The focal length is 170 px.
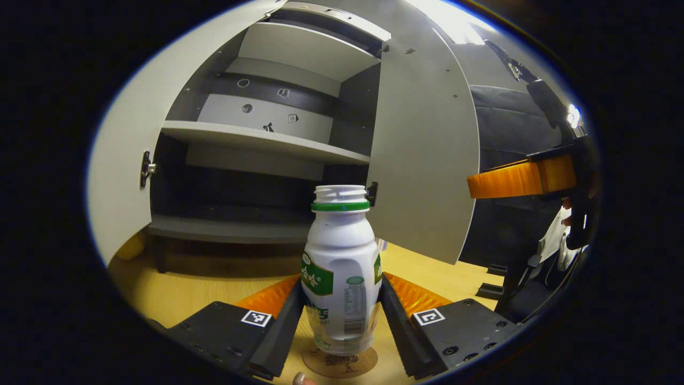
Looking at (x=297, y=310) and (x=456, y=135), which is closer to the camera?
(x=297, y=310)

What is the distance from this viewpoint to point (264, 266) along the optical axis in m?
0.418

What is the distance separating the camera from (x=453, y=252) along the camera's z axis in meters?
0.229

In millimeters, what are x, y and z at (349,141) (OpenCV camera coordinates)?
(29, -200, 535)

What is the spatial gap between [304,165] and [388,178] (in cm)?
34.0

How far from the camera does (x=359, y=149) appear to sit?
19.04 inches

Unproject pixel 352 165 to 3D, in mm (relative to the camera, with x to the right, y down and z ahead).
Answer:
(36, -99, 495)

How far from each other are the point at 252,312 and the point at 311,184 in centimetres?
57.5

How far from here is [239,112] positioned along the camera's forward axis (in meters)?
0.445

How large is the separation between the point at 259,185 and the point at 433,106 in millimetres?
562

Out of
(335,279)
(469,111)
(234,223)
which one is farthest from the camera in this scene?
(234,223)

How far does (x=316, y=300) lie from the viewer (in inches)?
3.83

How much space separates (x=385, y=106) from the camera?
0.387 m

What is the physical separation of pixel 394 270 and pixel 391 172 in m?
0.334

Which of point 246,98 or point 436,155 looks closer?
point 436,155

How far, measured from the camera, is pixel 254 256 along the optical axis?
0.450 m

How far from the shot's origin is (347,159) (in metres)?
0.422

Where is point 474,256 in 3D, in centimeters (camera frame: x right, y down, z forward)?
(92.0, 48.4, 84.0)

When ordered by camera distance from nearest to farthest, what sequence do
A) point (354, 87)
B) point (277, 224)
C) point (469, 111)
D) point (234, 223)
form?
point (469, 111), point (234, 223), point (277, 224), point (354, 87)

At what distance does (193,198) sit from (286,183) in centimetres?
35.3

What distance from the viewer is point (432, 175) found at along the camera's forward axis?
0.926 feet

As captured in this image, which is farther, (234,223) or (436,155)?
(234,223)

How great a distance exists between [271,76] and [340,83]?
12.49 inches
